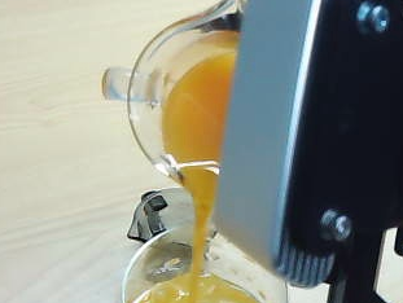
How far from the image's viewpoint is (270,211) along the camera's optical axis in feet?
0.416

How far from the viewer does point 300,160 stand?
0.123 meters

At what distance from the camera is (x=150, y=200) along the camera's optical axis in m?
0.460

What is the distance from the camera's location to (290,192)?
0.124m

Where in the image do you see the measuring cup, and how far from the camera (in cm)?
(187,87), 21.1 cm

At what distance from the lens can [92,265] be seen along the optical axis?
46.9 centimetres

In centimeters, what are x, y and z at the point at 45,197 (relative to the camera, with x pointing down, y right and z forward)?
(3.9, -12.8, 51.6)

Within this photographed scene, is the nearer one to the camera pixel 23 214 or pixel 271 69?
pixel 271 69

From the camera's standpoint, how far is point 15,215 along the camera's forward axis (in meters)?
0.500

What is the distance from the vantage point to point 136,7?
73.2 centimetres

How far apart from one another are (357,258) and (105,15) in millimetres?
575

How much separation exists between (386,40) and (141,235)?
341 millimetres

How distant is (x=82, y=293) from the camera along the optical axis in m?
0.451

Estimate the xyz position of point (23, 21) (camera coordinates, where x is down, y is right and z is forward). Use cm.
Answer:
(-14.3, -19.3, 69.2)

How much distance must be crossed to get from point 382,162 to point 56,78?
532mm

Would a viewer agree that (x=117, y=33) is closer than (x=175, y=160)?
No

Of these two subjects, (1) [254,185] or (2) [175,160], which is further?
(2) [175,160]

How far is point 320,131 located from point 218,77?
9.2cm
